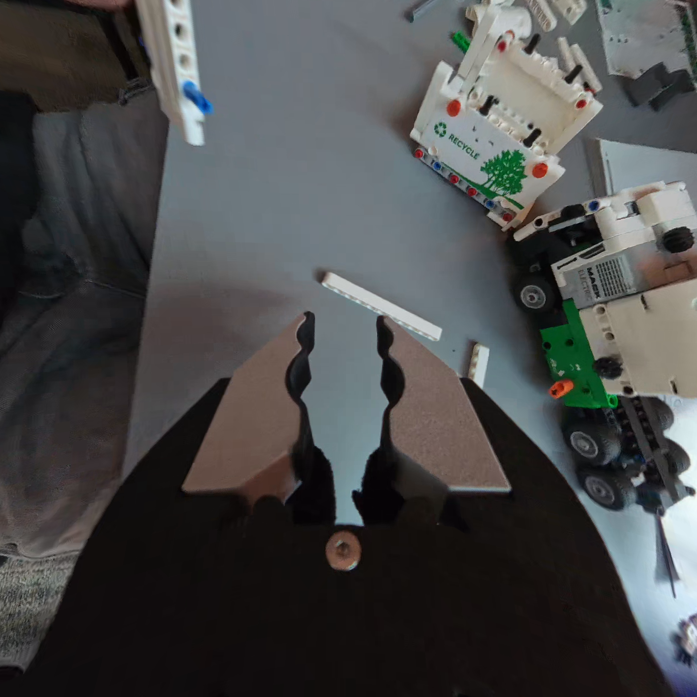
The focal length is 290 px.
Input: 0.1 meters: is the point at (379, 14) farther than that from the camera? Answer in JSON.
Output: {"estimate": true}
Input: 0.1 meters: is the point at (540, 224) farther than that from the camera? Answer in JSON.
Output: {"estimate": true}
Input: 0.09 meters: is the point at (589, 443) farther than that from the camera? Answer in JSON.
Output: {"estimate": true}
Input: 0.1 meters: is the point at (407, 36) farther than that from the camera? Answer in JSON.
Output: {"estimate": true}
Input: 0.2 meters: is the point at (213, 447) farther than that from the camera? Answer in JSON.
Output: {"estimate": false}
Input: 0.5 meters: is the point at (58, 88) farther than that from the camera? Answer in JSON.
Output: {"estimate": true}
